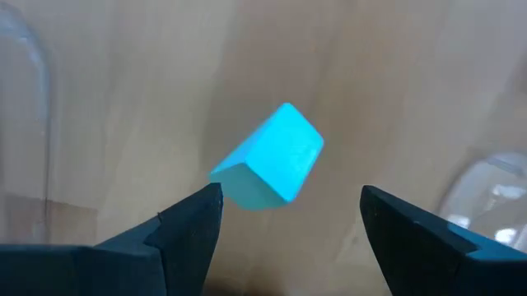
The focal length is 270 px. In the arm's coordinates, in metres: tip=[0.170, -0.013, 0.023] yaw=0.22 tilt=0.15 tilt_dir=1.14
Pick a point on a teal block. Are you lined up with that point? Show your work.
Teal block: at (268, 160)
Going straight down, the gripper lands at: (288, 193)
Error right in the image ≈ -0.008 m
Error up in the image ≈ 0.014 m
Image right, in the arm's axes = (cos(yaw), sin(yaw)) = (cos(0.22), sin(0.22)) = (0.976, 0.218)
Image up, in the arm's axes = (-sin(yaw), cos(yaw)) = (-0.218, 0.976)
Move = error right × image right + error up × image up = -0.008 × (0.976, 0.218) + 0.014 × (-0.218, 0.976) = (-0.011, 0.012) m
New position = tip + move = (0.170, -0.013) + (-0.011, 0.012) = (0.159, -0.001) m
Length of the move = √((-0.011)² + 0.012²) = 0.016 m
Lined up (within 0.02 m)? 0.016 < 0.02, so yes
